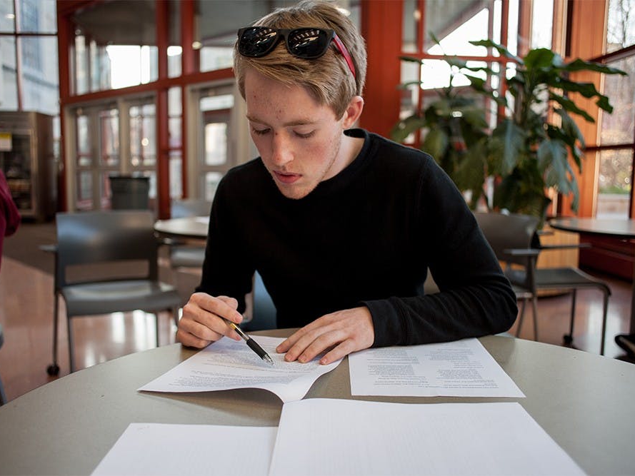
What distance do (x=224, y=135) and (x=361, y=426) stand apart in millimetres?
5686

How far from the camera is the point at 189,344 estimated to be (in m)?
0.87

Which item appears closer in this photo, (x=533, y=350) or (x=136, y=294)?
(x=533, y=350)

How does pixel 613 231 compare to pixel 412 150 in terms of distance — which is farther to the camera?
pixel 613 231

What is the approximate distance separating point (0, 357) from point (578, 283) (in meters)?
3.11

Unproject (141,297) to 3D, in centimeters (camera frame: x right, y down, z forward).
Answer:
(-82, 28, 238)

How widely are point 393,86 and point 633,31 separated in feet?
8.59

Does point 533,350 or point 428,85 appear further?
point 428,85

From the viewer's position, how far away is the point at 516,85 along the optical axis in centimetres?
357

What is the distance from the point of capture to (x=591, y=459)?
0.53m

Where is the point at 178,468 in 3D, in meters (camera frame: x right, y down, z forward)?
(-0.14, 0.23, 0.51)

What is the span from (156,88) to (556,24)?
4.73 metres

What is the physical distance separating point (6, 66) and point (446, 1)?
23.5 ft

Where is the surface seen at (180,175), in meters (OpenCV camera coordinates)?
(-1.73, -0.78, 6.42)

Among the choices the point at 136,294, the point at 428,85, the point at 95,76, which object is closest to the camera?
the point at 136,294

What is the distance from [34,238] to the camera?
290 inches

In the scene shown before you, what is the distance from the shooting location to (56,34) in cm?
780

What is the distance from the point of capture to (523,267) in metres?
3.85

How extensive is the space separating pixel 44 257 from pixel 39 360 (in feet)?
11.6

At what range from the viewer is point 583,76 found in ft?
12.1

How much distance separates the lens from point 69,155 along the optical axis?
813cm

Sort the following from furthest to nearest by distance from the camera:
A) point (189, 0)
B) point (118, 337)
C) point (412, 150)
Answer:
point (189, 0), point (118, 337), point (412, 150)

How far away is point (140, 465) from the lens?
52 cm
